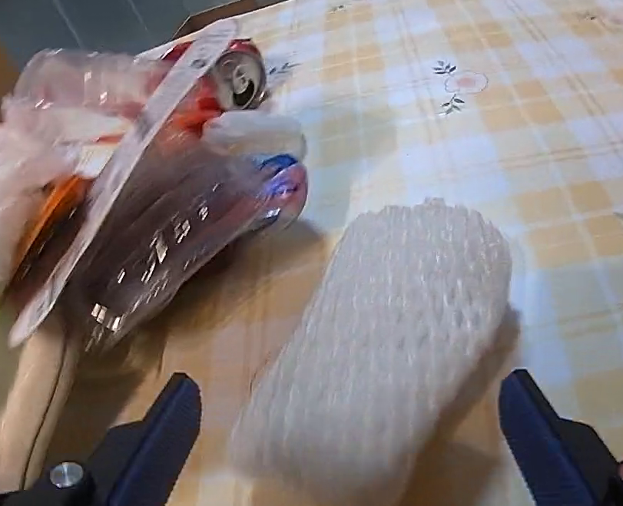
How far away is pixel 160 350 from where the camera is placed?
0.793 ft

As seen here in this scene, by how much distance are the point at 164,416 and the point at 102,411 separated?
6.46 inches

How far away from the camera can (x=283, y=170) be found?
0.229 metres

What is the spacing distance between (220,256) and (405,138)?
0.435ft

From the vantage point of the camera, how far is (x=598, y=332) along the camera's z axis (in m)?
0.169

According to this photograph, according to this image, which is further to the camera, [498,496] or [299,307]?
[299,307]

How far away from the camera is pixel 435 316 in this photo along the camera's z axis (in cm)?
15.4

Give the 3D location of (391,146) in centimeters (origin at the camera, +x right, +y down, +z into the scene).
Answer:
(4.8, -6.6, 28.3)

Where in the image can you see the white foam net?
(375, 357)

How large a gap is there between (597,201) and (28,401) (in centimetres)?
29.5

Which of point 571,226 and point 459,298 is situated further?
point 571,226

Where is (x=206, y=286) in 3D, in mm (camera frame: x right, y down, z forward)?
(-59, 19, 259)

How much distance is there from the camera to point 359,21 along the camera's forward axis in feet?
1.367

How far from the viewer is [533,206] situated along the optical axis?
21.9 cm

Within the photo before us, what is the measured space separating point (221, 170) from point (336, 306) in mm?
86

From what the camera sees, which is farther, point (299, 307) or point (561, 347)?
point (299, 307)

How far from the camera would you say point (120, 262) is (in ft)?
0.664

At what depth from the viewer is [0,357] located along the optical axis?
0.187m
